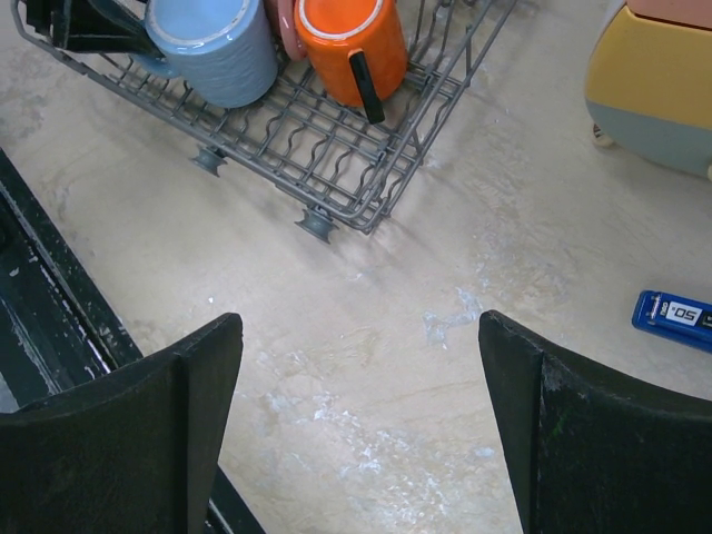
How far in the gripper's pointing direction does the handle near (359, 66) lie beyond the fingertips? In cm, please. No need to be exact. Say it as you would aloud.
Twenty-seven centimetres.

How far must I push the gripper forward so the fingertips line up with the orange mug near (352, 38)? In cm, please. No need to be exact. Say it as you would aloud.
Twenty-seven centimetres.

teleop check: sideways distance from claw to the blue mug near (216, 45)? In cm, please. No need to be exact. Say it as you would aloud.
Left twelve centimetres.

How much more must the gripper move forward for its fingers to be level with the rack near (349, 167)? In cm, please. No need to be exact. Say it as you would aloud.
Twenty-seven centimetres.

Estimate how much forward motion is left before the fingertips draw even with the smaller pink cup near (285, 19). In cm, please. No need to be exact. Say it as you would aloud.
Thirty-three centimetres.

what's the forward distance to the blue mug near (216, 45) from the fingertips along the gripper's axis
In cm, please. No need to be exact. Say it as you would aloud.
Twenty-nine centimetres.

